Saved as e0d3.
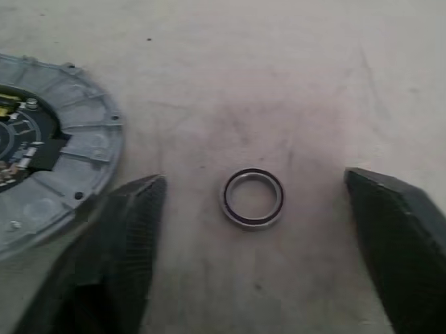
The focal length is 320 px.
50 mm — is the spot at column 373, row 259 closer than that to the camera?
no
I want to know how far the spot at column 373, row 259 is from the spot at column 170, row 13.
137 mm
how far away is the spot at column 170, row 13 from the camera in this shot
151 mm
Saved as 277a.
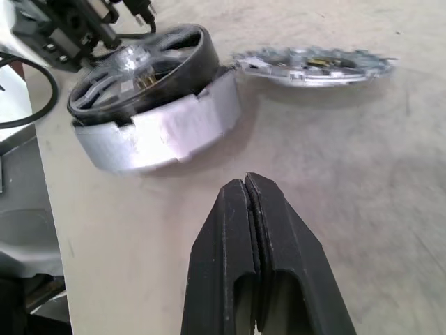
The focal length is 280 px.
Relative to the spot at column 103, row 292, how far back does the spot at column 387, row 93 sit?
24 mm
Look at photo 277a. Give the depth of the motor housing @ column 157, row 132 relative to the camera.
116 mm
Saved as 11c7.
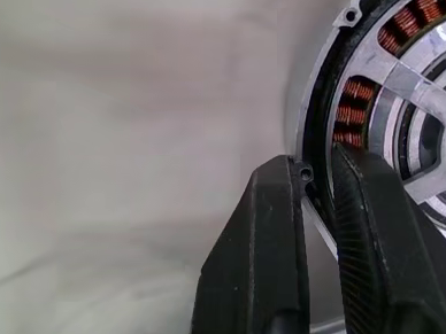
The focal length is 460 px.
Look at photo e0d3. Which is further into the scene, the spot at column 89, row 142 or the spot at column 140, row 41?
the spot at column 140, row 41
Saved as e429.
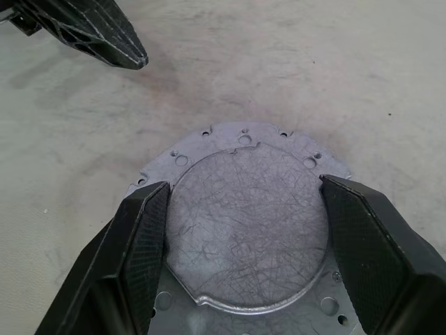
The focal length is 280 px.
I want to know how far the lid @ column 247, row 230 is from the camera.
93 mm
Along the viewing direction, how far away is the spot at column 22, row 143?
133 mm
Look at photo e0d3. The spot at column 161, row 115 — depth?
120 mm
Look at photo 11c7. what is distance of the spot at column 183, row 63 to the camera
100 mm
